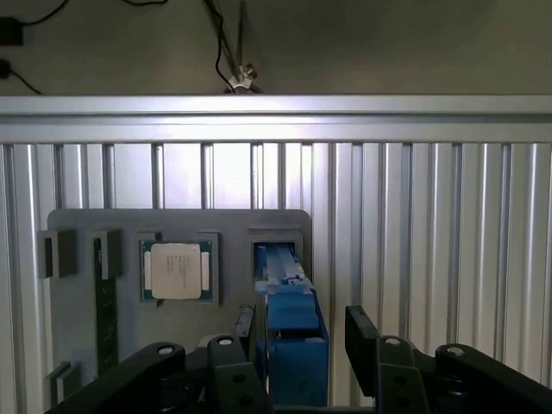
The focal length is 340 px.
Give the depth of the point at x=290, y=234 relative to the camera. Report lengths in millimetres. Looks like 240 millimetres.
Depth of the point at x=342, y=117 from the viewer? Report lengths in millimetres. Approximately 270 millimetres.
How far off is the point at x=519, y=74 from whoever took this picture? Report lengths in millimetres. That's 1079 millimetres.
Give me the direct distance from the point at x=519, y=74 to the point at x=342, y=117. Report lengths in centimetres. Best guess: 115 centimetres.
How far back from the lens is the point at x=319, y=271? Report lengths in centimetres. The camera is 27 centimetres from the point at x=319, y=271.
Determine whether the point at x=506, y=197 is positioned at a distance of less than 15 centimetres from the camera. No.
